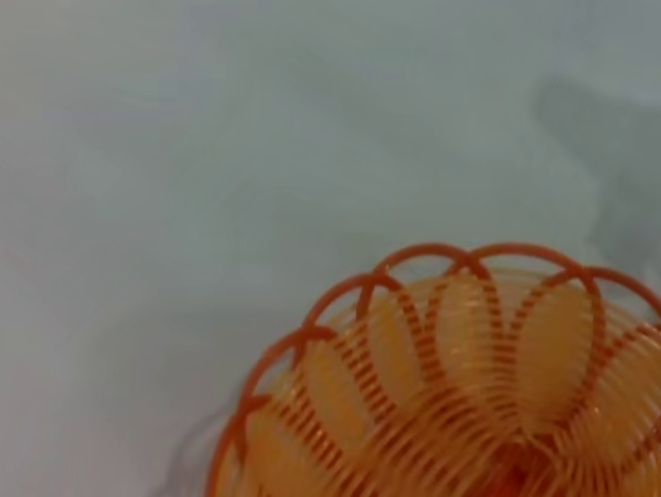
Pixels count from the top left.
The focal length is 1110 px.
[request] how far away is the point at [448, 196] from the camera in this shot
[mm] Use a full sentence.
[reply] Measured from the camera, the point at [448, 196] is 431 mm away.
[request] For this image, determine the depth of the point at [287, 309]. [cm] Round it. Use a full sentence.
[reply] The point at [287, 309] is at a depth of 37 cm.
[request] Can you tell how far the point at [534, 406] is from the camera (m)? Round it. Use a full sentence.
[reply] From the lens, the point at [534, 406] is about 0.33 m away.
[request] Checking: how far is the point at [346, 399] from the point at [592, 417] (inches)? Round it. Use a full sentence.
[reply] Between the point at [346, 399] and the point at [592, 417], the distance is 3 in.
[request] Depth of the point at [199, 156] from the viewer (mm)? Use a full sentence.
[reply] The distance between the lens and the point at [199, 156] is 409 mm.
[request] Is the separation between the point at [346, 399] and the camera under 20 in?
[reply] Yes.
